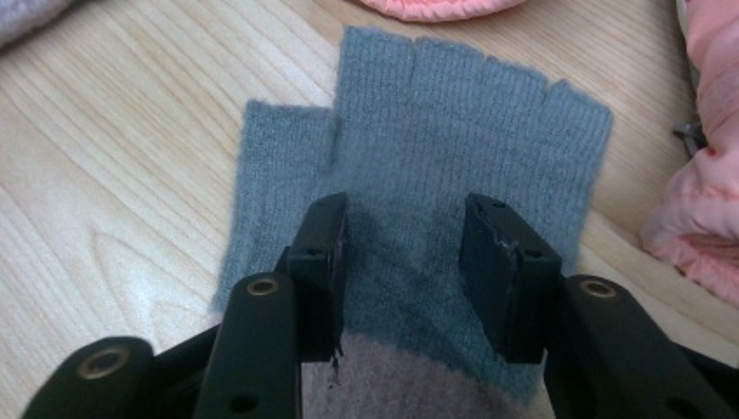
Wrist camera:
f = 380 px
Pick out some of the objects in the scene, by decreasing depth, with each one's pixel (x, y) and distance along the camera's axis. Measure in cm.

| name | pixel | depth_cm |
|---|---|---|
| gray fuzzy fabric item | [412, 130] | 12.5 |
| gray fuzzy fabric item | [373, 379] | 10.6 |
| pink puffy fabric item | [694, 227] | 8.7 |

